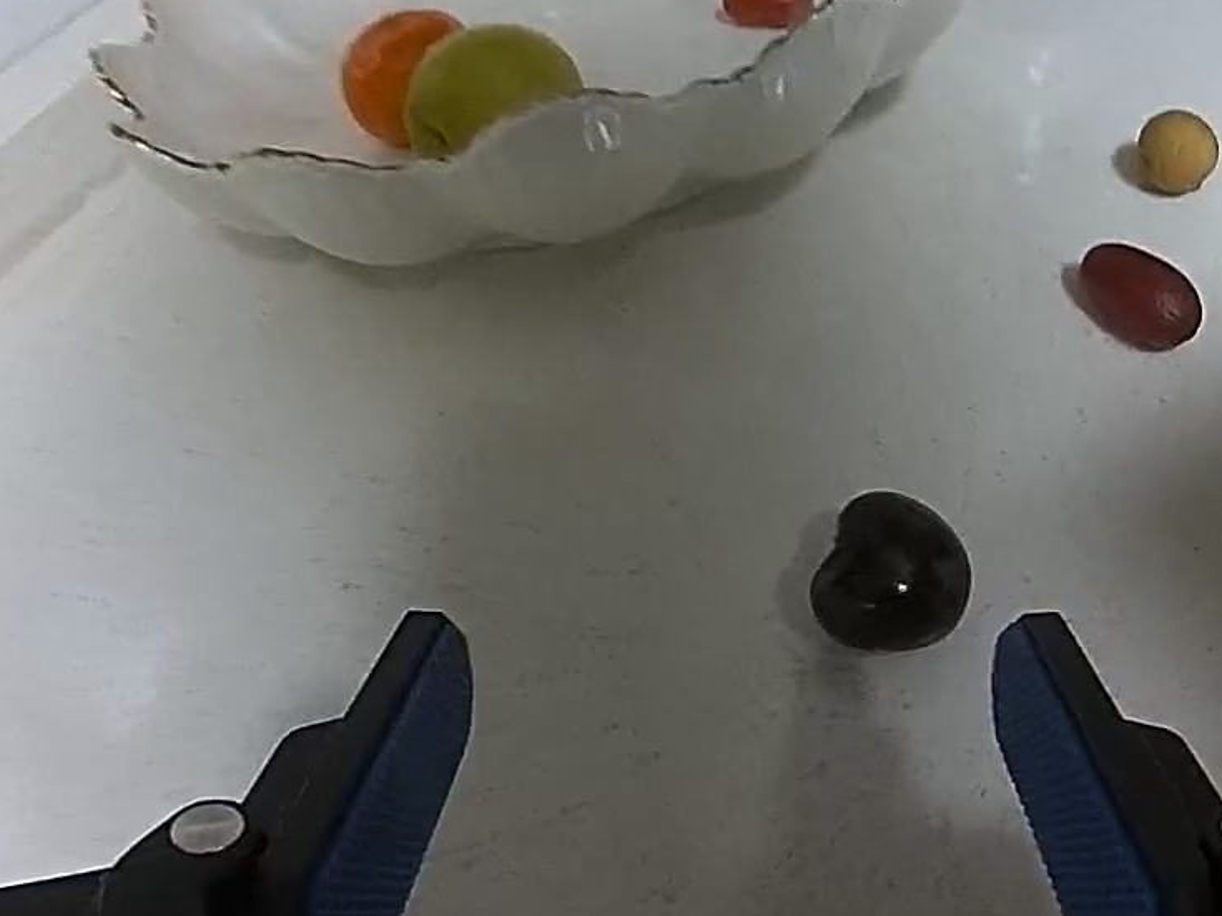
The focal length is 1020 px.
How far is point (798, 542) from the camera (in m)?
0.201
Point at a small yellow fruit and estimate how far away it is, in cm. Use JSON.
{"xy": [1179, 148], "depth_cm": 24.6}
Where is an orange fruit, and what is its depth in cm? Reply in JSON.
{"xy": [386, 50], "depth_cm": 28.5}
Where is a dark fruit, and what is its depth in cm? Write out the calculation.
Pixel: (893, 584)
Edges: (864, 650), (925, 508)
Apparent size = sqrt((925 - 864)^2 + (650 - 508)^2) = 155 px
True size ≈ 2.7 cm
Depth = focal length * true size / apparent size = 1020 * 2.7 / 155 = 17.8 cm
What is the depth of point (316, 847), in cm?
7.3
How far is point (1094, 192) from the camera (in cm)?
26.2
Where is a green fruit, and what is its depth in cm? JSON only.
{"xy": [477, 73], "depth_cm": 24.9}
